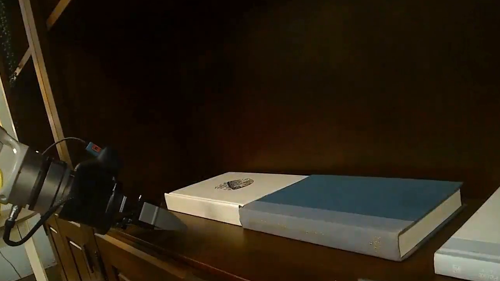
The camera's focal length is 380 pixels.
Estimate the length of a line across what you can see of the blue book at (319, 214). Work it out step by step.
Actual size ~ 25.6 cm
Edge pixels: (239, 209), (444, 222)
Apparent size = sqrt((444 - 239)**2 + (222 - 209)**2) = 205 px
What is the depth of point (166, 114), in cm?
86.3
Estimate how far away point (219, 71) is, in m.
0.77
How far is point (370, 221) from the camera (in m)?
0.38
